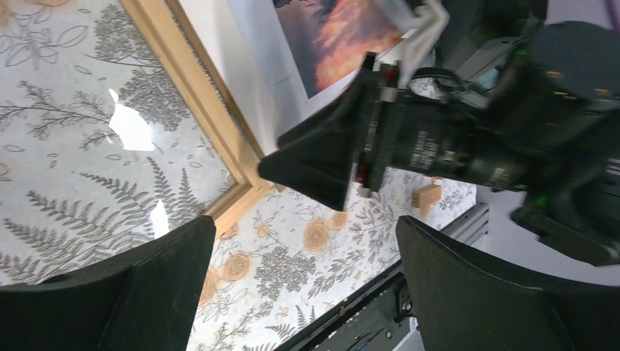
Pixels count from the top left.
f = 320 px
Report the depth value at pixel (288, 288). Round it.
Answer:
about 35 centimetres
How far off is pixel (507, 194) from whoever took this picture? Round it.
Answer:
about 73 centimetres
What is the distance between the camera and pixel (428, 15)? Round it.
Answer:
about 19 centimetres
Is pixel (390, 314) in excess of 92 centimetres from the lens? Answer yes or no.
Answer:
no
